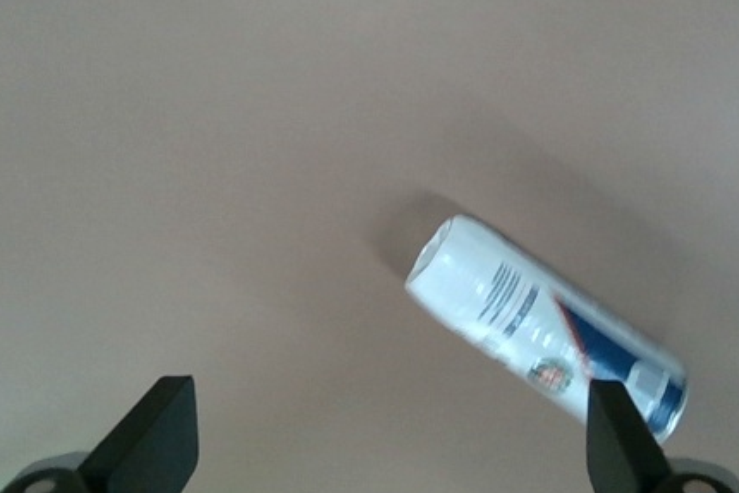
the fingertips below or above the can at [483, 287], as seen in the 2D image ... below
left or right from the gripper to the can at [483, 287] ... right
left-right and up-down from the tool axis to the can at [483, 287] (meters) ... right 0.04 and down 0.05
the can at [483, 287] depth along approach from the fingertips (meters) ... 0.29
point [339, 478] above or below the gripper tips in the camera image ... below
